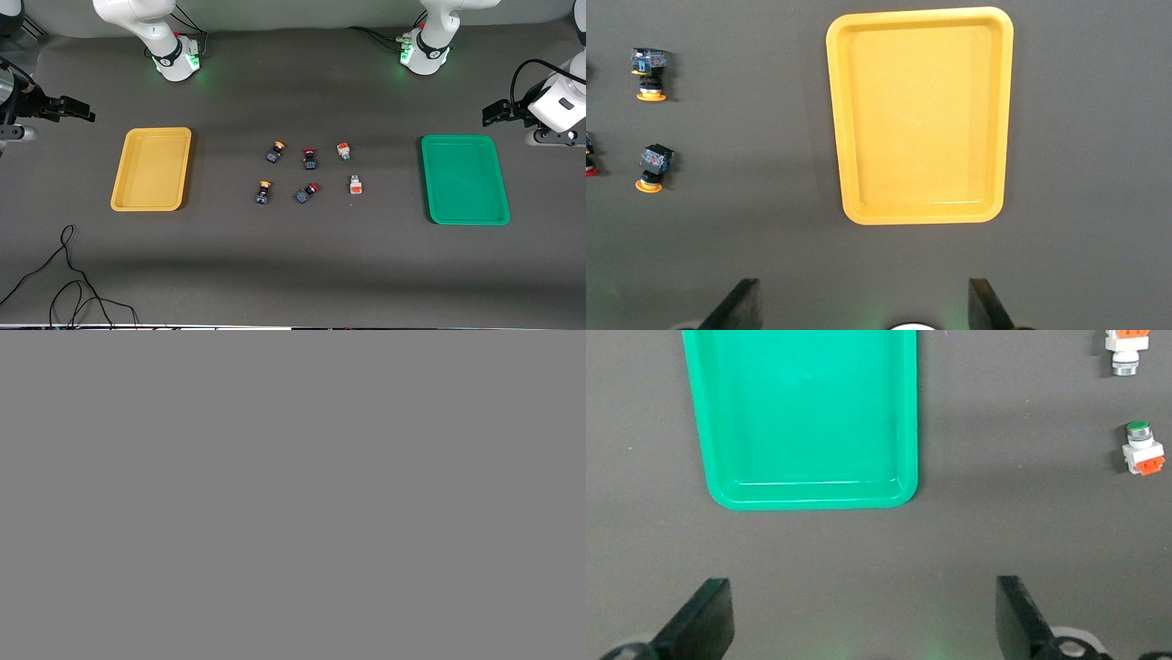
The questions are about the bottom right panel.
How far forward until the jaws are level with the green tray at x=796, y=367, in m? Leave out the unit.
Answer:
0.393
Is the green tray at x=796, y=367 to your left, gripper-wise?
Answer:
Yes.
